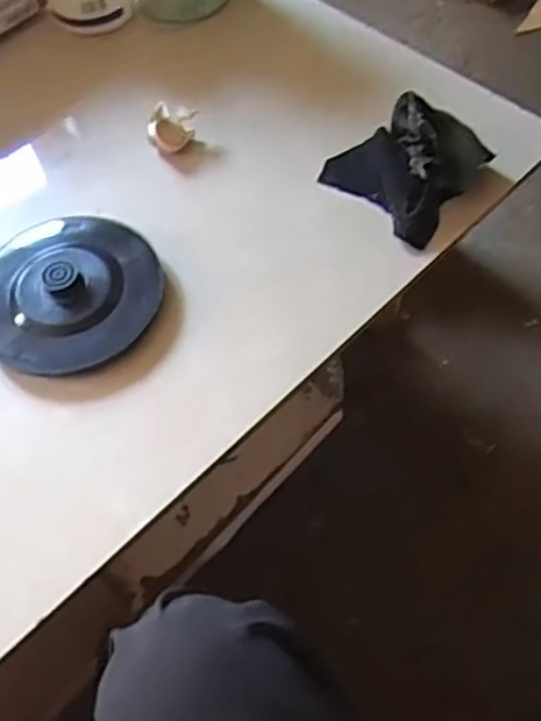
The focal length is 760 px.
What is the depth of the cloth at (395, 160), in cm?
60.4
